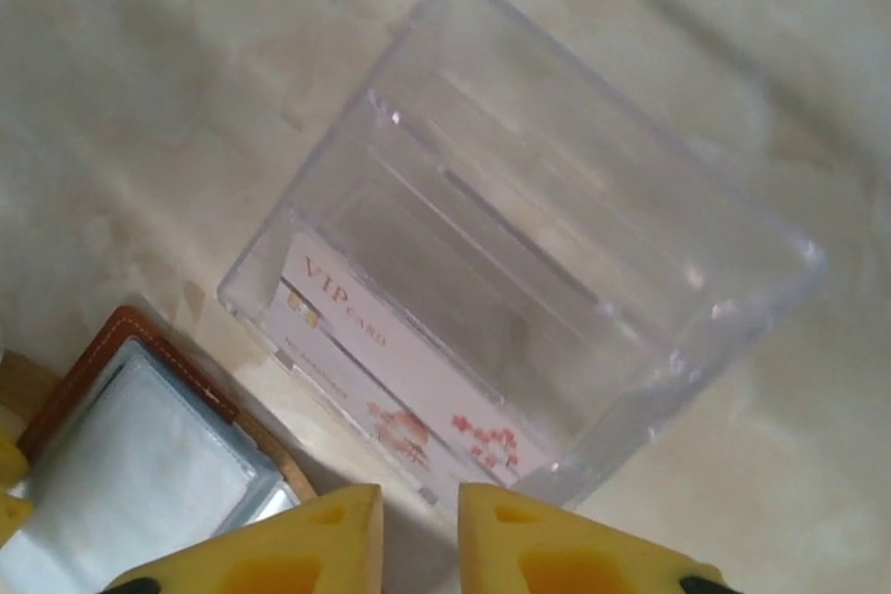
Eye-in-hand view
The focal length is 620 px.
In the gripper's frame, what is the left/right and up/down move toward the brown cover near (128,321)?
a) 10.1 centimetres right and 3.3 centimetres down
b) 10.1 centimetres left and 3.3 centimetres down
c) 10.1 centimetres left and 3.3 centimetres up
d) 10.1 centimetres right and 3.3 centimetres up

b) 10.1 centimetres left and 3.3 centimetres down

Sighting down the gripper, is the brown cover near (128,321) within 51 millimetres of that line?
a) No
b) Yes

a) No

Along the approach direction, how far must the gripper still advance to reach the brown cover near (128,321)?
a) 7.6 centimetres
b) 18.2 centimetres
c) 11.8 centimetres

c) 11.8 centimetres

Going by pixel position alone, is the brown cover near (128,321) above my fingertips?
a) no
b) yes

b) yes

